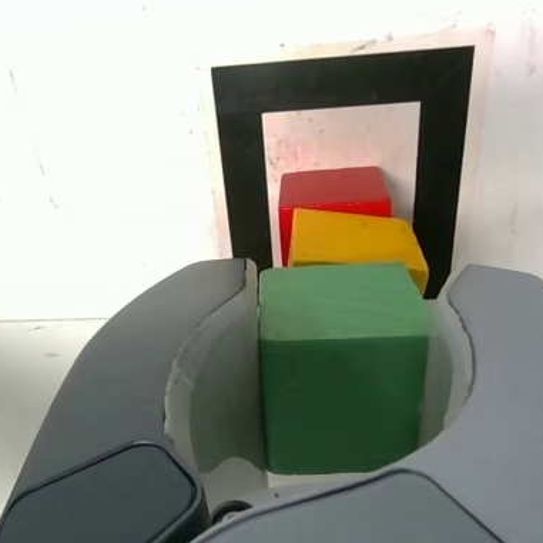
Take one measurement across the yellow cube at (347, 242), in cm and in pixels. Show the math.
True span ≈ 4.3 cm
Endpoints: (292, 231), (423, 258)
Span in pixels = √((423 - 292)² + (258 - 231)²) = 134 px
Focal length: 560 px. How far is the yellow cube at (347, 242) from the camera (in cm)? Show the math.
Distance from the camera = focal length × true span / span in pixels = 560 × 4.3 / 134 = 18.0 cm
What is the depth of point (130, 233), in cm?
25.1
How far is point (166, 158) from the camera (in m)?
0.23
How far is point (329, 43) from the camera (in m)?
0.20
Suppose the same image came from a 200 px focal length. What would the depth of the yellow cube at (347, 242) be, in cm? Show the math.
Distance from the camera = focal length × true span / span in pixels = 200 × 4.3 / 134 = 6.4 cm
